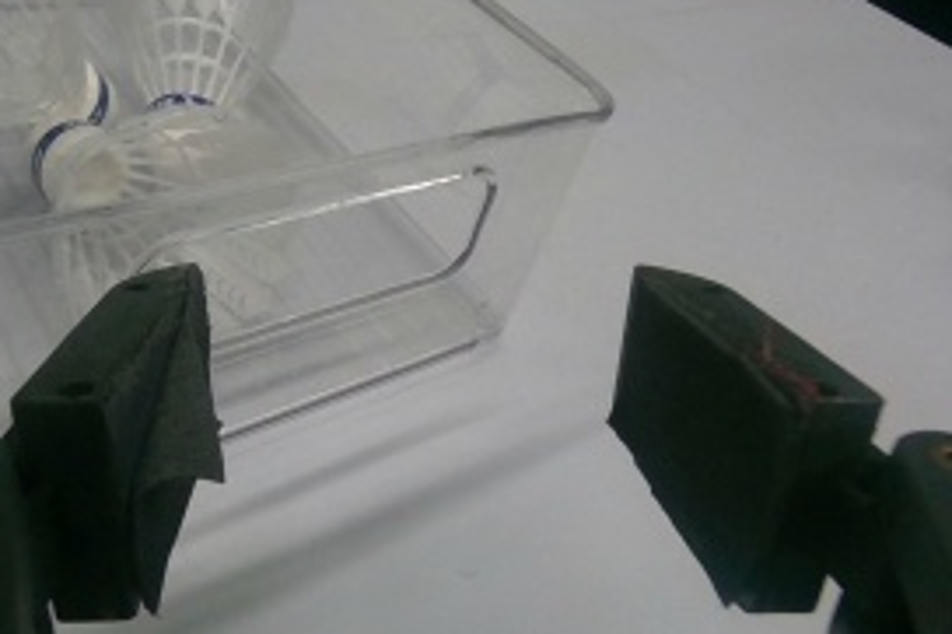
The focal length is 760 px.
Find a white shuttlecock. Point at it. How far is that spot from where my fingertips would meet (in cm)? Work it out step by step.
Where the fingertips would meet: at (412, 339), depth ≈ 10.8 cm
White shuttlecock: at (201, 1), depth ≈ 23.1 cm
Forward = object depth - fingertip depth = 23.1 - 10.8 = 12.3 cm
Right of the fingertips ≈ -5.9 cm
Down from the fingertips ≈ -10.8 cm
Distance = sqrt(forward^2 + right^2 + down^2) = sqrt(12.3^2 + (-5.9)^2 + (-10.8)^2) = 17.4 cm
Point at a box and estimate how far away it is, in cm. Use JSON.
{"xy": [432, 113], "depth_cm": 31.9}
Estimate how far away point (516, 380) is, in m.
0.225
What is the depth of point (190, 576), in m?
0.162
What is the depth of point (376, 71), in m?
0.335
